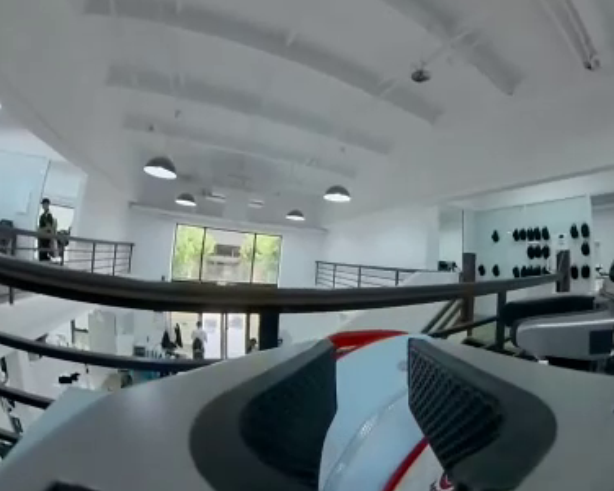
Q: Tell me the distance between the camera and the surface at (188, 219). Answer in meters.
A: 7.47 m
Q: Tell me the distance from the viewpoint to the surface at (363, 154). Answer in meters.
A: 5.64 m
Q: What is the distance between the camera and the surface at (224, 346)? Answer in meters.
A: 8.12 m
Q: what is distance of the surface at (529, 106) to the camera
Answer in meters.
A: 2.15 m
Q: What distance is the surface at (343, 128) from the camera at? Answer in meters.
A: 4.79 m
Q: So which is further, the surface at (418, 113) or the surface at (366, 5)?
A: the surface at (418, 113)
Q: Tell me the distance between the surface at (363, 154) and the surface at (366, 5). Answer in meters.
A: 3.81 m
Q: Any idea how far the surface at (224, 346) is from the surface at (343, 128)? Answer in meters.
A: 7.50 m
